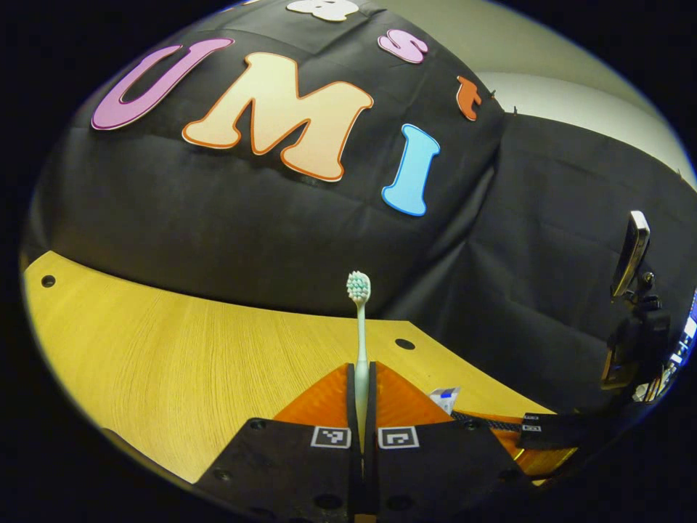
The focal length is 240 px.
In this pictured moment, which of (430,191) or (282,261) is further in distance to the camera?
(430,191)

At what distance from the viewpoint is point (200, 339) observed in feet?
0.99

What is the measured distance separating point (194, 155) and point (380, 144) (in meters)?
0.43

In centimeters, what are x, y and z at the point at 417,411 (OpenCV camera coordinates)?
(2.8, 7.4, 7.8)

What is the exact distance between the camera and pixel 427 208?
635 millimetres

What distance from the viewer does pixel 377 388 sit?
10.1cm

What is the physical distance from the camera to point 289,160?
0.43 metres

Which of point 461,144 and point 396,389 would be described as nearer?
point 396,389

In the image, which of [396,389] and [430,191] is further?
[430,191]

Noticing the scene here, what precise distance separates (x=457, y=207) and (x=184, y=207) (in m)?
0.77

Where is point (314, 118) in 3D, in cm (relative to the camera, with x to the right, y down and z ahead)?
(-8.3, -35.9, 41.9)

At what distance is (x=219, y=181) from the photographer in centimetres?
38.1

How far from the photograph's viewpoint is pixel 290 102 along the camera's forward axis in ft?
1.24

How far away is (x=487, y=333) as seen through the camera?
2.040ft

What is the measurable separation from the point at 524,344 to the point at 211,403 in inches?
30.25

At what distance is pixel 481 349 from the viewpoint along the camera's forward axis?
2.043 ft

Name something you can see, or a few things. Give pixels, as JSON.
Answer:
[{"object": "toothbrush", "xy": [359, 320]}]

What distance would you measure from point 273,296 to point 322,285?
0.12m
